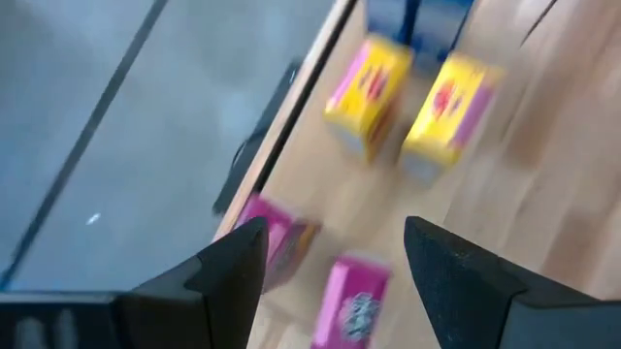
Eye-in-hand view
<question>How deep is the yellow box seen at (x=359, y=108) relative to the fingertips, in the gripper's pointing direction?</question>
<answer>14 cm</answer>
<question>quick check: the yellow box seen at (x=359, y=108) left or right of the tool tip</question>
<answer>right</answer>
